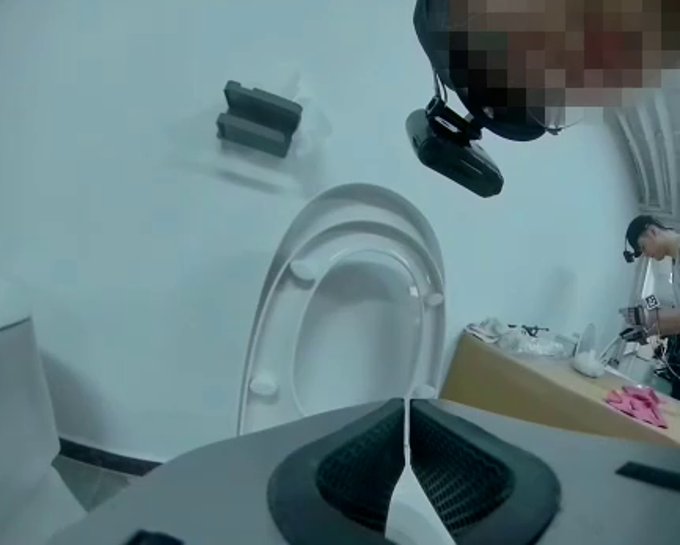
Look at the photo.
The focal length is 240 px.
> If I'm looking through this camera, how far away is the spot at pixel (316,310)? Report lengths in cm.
44.4 cm
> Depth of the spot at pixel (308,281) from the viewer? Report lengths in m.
0.378 m
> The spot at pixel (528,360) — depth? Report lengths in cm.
59.4 cm
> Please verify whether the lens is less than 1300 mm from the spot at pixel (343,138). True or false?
true
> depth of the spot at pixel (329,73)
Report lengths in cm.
54.6 cm
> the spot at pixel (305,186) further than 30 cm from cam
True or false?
true
